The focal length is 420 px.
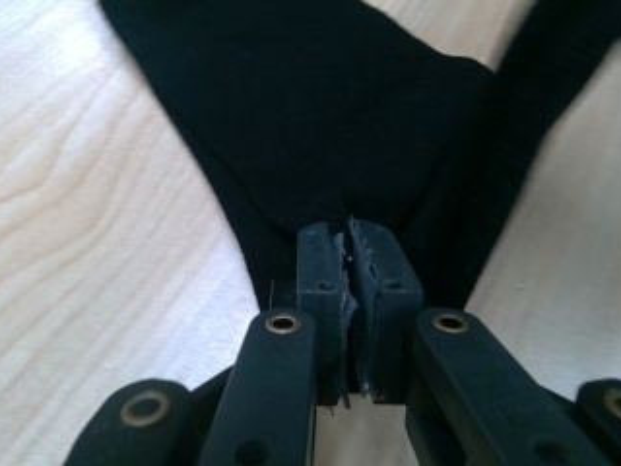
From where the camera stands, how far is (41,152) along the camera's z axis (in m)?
0.135

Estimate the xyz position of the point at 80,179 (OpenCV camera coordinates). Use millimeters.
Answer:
(-73, -17, 131)

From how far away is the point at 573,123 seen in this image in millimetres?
149

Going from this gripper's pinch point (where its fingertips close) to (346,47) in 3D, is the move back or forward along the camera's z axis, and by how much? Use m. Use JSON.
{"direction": "forward", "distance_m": 0.048}

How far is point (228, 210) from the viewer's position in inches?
4.66

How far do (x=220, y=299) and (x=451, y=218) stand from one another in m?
0.067

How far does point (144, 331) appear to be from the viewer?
111 mm

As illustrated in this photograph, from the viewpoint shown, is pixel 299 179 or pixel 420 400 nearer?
pixel 420 400

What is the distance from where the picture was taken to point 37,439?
98 mm

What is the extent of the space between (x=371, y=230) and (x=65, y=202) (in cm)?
9.5

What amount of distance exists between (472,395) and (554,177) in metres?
0.108

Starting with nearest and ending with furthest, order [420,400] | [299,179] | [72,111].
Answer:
[420,400] → [299,179] → [72,111]

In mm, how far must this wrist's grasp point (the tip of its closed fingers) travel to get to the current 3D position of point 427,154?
46

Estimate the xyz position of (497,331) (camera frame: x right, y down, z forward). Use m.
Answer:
(0.050, 0.026, 0.114)

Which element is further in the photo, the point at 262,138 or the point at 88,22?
the point at 88,22

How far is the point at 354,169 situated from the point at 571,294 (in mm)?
71

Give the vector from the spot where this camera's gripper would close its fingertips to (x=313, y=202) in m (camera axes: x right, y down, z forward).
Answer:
(-0.006, -0.016, 0.002)

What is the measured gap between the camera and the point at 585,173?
139mm

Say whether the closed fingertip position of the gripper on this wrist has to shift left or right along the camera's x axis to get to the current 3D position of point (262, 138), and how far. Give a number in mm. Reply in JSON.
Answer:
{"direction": "left", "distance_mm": 21}

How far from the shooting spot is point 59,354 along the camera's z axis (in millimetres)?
107

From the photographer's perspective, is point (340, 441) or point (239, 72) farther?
point (239, 72)

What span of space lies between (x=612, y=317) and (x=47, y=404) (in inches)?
5.91

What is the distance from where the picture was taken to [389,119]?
5.52 inches

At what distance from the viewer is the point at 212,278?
0.118 meters

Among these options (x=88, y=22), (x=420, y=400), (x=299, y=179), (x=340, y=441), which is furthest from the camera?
(x=88, y=22)

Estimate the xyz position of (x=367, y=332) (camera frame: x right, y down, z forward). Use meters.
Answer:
(0.011, 0.019, 0.081)

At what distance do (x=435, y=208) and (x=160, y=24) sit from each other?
0.128 meters
